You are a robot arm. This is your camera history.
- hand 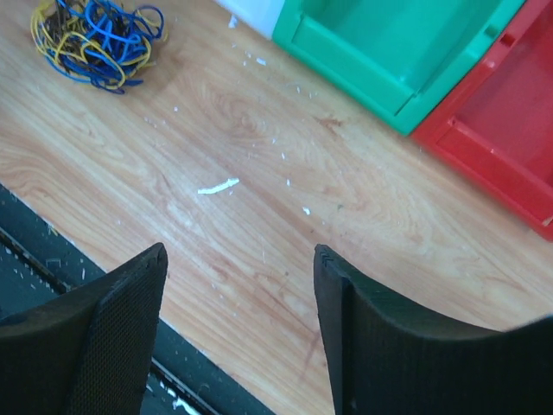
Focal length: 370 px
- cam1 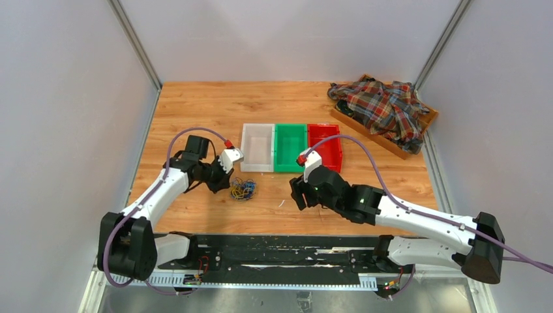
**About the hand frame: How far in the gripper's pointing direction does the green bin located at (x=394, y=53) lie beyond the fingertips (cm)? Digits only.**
19.7

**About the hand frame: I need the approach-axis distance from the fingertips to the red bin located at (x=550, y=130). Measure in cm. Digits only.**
14.0

